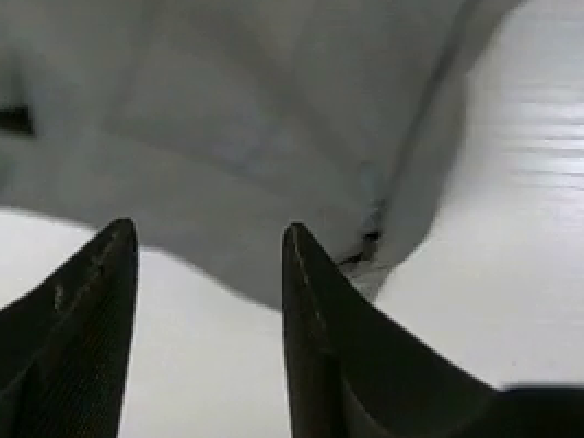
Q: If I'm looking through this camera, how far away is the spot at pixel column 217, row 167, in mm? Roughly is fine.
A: 286
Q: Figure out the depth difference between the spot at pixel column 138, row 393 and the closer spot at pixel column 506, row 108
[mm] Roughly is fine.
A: 67
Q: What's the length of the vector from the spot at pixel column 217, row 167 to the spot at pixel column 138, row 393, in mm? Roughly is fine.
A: 106
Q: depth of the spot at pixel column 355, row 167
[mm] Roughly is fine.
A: 282
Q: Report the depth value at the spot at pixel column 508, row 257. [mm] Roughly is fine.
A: 298
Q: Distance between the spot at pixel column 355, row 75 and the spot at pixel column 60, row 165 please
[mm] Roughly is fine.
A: 105
